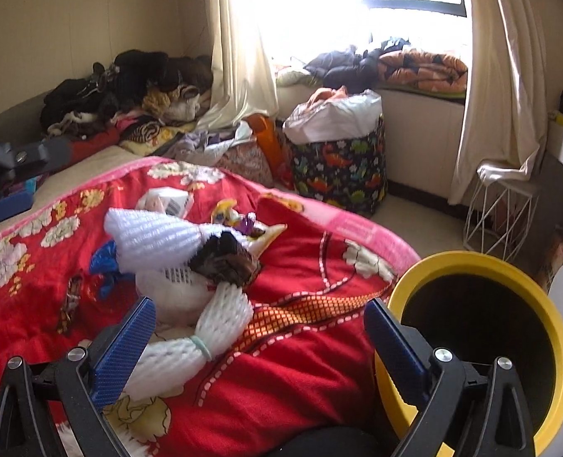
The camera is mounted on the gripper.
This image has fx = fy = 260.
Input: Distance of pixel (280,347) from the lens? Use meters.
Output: 0.212 m
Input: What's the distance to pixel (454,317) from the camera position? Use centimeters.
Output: 28.1 cm
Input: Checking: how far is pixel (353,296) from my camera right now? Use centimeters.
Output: 26.1 cm
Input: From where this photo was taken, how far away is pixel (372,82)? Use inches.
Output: 47.4 in
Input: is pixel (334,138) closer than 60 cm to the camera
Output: No
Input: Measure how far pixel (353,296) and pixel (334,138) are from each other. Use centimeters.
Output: 95.7 cm
